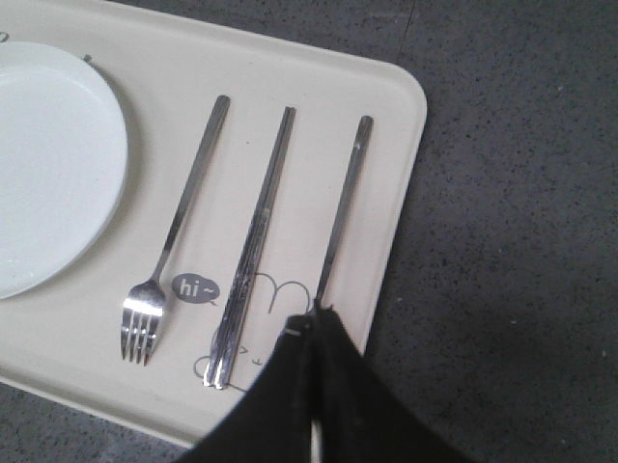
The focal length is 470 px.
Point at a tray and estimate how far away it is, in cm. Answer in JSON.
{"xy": [166, 65], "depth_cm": 34.3}
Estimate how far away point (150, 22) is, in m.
0.348
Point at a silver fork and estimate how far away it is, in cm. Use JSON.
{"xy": [145, 303], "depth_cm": 28.8}
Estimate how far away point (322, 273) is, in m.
0.300
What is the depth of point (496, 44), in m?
0.335
